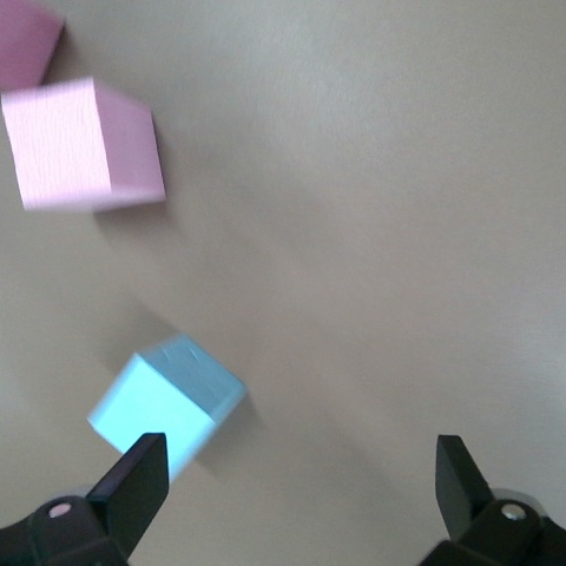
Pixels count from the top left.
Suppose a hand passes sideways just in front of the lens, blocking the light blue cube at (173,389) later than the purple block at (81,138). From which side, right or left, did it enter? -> left
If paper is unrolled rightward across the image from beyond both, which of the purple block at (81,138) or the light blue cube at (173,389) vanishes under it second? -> the light blue cube
